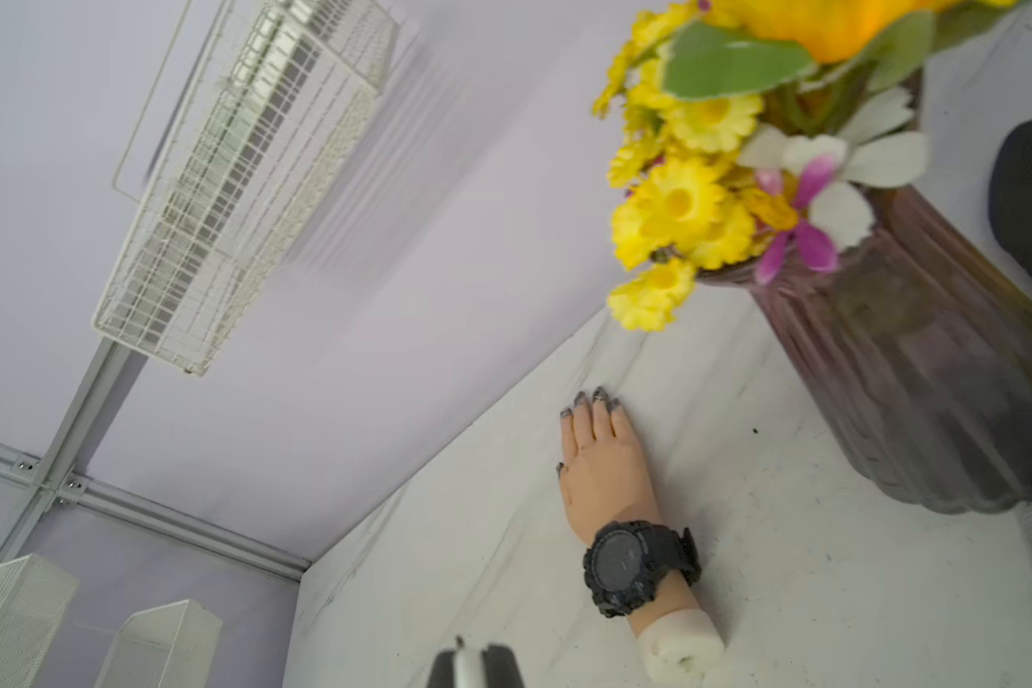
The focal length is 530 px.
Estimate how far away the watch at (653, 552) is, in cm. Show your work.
Real size ≈ 7.7 cm
Opposite edges: (587, 585), (690, 534)
Size in pixels = sqrt((690 - 587)^2 + (585 - 534)^2) = 115 px
Distance from the camera = focal length * real size / size in pixels = 530 * 7.7 / 115 = 35.5 cm
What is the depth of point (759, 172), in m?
0.160
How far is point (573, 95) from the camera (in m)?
0.468
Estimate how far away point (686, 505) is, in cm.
40.0
